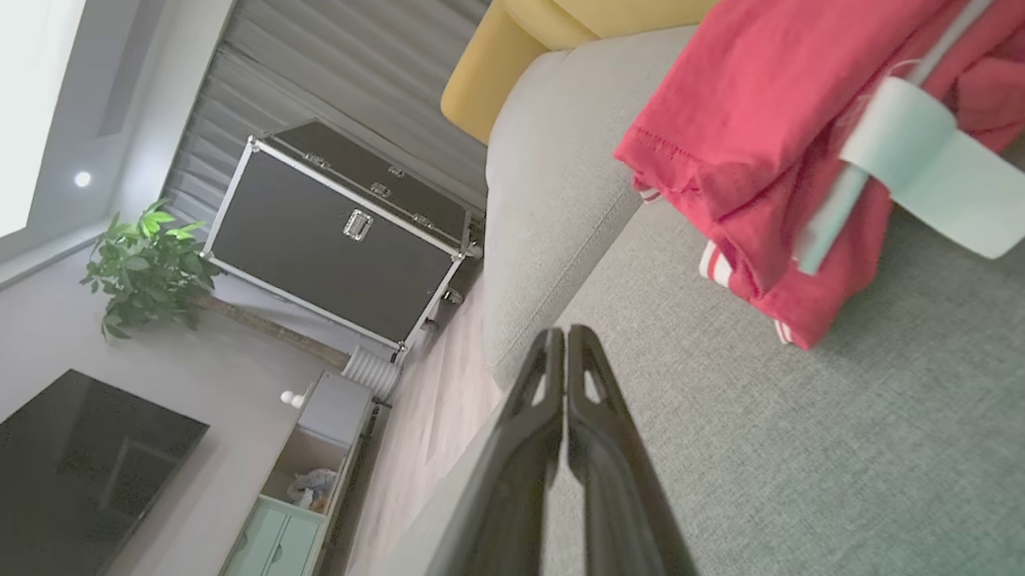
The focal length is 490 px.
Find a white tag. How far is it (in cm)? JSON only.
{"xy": [954, 183], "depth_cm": 13.5}
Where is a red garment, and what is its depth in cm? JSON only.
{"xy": [844, 8], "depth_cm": 15.5}
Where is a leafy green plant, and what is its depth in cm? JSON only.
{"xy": [149, 270], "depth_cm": 279.8}
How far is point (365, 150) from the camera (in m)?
3.213
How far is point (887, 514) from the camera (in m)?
0.133
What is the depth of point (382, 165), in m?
3.133
